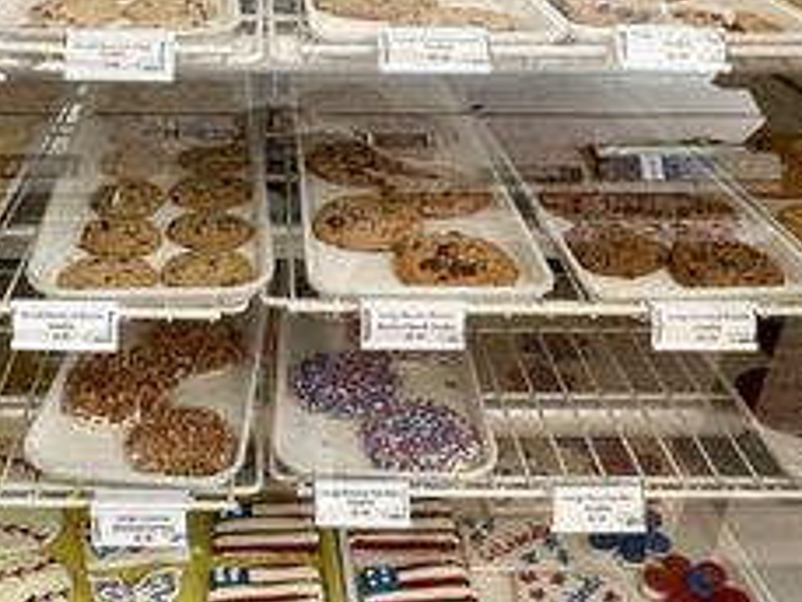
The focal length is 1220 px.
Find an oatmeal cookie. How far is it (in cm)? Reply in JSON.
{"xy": [453, 260], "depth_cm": 103.4}
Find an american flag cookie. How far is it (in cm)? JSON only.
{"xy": [418, 596], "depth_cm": 113.2}
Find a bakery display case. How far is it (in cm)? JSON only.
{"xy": [253, 225], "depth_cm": 110.5}
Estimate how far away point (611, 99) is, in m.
1.24
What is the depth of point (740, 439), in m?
1.20
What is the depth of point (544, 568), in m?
1.18
